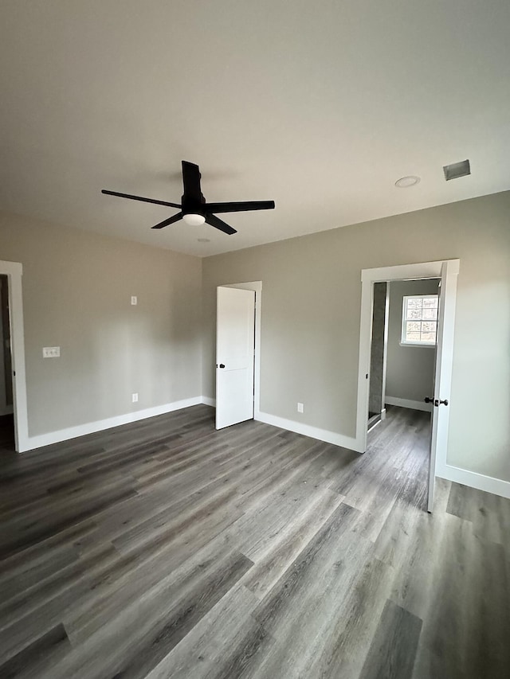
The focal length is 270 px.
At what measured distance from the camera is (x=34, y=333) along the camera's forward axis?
324 cm

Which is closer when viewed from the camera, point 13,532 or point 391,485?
point 13,532

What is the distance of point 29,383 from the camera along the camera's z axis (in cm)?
322

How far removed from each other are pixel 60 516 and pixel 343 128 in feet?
11.4

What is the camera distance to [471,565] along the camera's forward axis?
5.88 feet

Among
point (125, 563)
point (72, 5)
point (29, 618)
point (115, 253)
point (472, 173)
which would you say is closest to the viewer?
point (72, 5)

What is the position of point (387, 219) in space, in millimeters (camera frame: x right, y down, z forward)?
(1476, -1339, 3014)

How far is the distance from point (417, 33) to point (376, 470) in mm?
3276

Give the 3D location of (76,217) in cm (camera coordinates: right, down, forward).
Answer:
(-207, -142, 315)

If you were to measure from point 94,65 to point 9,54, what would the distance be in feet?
1.14

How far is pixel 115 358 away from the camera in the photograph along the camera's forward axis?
3.98m

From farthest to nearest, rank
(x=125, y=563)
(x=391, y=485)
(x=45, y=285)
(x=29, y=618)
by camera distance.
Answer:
(x=45, y=285)
(x=391, y=485)
(x=125, y=563)
(x=29, y=618)

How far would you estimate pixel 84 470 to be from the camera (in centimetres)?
283

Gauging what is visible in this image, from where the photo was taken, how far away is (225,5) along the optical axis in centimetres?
101

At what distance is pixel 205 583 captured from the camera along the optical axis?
64.3 inches

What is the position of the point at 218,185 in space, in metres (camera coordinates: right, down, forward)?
(-0.31, -1.34, 2.35)

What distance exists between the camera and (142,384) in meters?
4.31

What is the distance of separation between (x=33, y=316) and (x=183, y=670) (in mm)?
3543

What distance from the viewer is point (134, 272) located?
13.5 feet

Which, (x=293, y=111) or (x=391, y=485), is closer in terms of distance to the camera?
(x=293, y=111)

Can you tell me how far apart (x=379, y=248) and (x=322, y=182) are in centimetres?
120

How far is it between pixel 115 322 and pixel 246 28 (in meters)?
3.63
